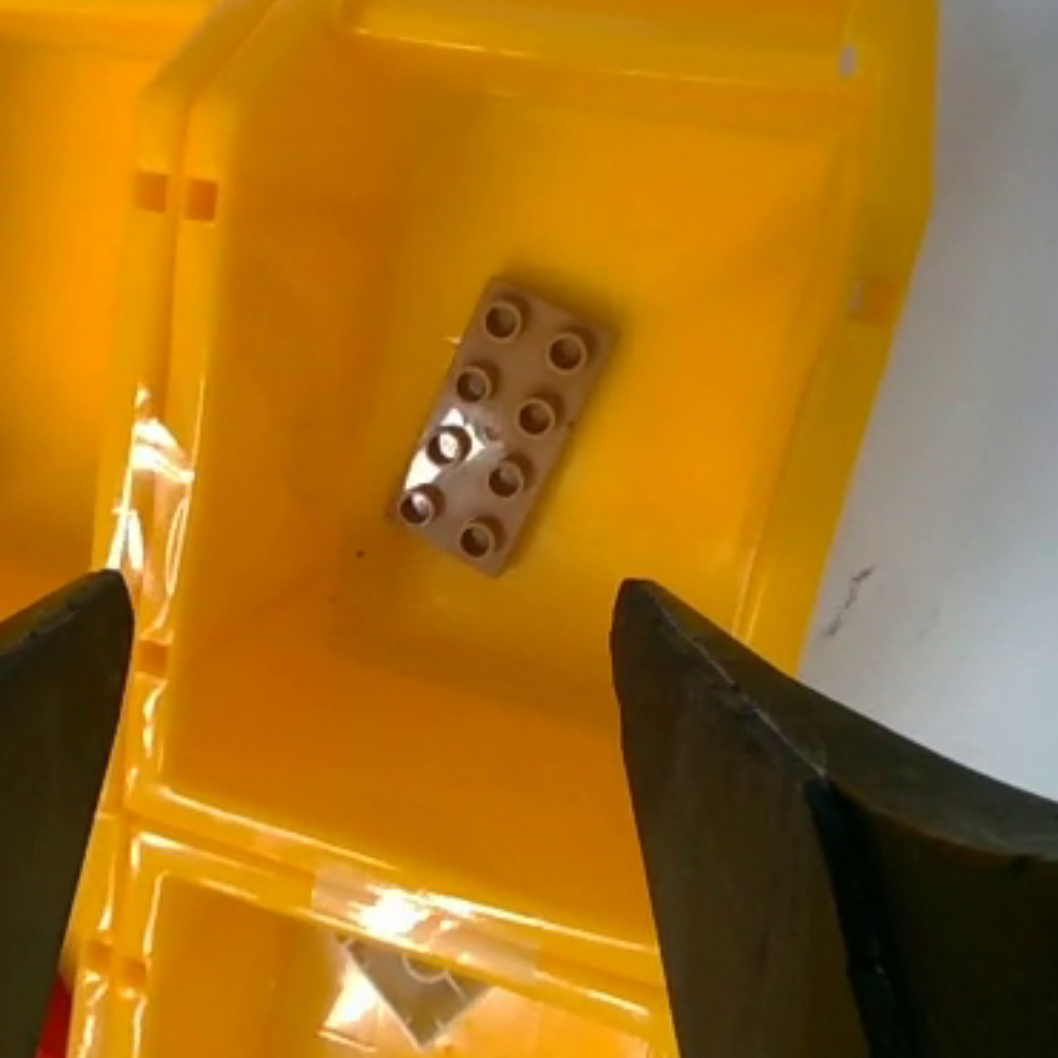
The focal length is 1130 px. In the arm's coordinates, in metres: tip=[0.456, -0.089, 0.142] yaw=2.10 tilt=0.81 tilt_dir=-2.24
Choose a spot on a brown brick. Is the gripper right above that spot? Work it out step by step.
Brown brick: pixel (496, 427)
Where the gripper would land: (571, 480)
Offset right in the picture ≈ -0.016 m
Offset up in the picture ≈ 0.013 m
Picture right, in the arm's axes = (cos(yaw), sin(yaw)) = (cos(2.10), sin(2.10)) = (-0.505, 0.863)
Picture up, in the arm's axes = (-sin(yaw), cos(yaw)) = (-0.863, -0.505)
Move = offset right · picture right + offset up · picture up = -0.016 · (-0.505, 0.863) + 0.013 · (-0.863, -0.505) = (-0.003, -0.020) m
Target = tip + move = (0.456, -0.089) + (-0.003, -0.020) = (0.453, -0.109) m
Distance to move = √((-0.003)² + (-0.020)²) = 0.02022 m
Lined up (within 0.02 m)? 0.02022 ≥ 0.02, so no
